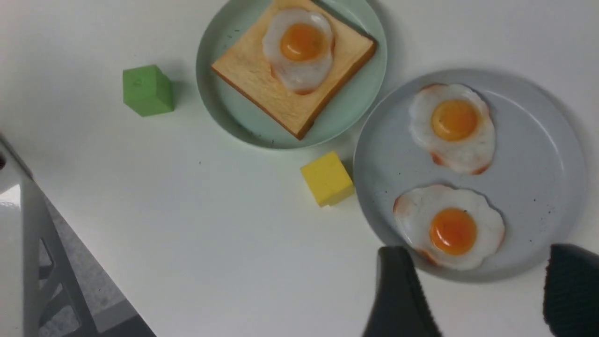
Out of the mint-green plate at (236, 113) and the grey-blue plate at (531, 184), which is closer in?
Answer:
The grey-blue plate.
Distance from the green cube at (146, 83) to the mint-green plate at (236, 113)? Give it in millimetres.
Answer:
89 mm.
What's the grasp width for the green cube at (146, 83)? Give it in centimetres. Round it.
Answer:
5 cm.
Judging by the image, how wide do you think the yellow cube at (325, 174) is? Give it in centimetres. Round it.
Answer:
3 cm.
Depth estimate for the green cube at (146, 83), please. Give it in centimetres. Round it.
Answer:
41 cm.
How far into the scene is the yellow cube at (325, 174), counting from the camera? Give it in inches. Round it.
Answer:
14 in.
